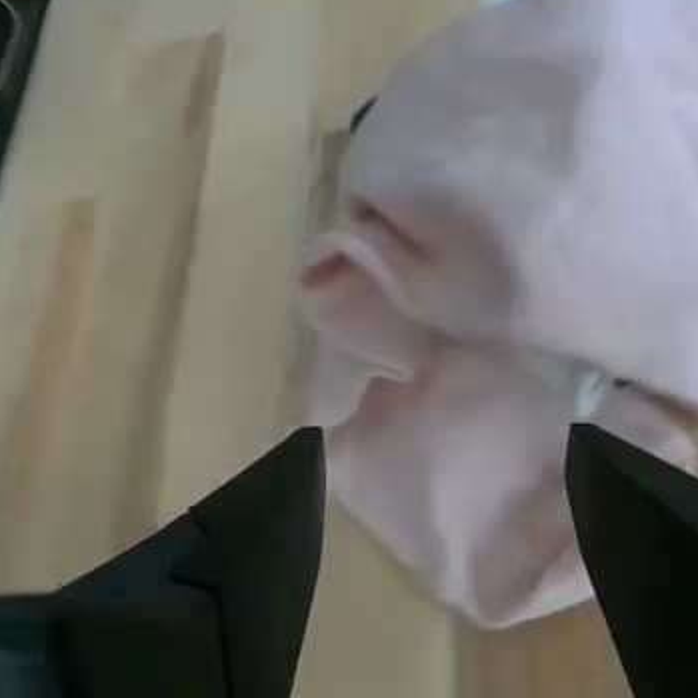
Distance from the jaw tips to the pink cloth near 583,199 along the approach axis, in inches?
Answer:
2.0 in
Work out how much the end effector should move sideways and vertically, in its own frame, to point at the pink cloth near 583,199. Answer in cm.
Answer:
Right by 3.2 cm and up by 3.4 cm
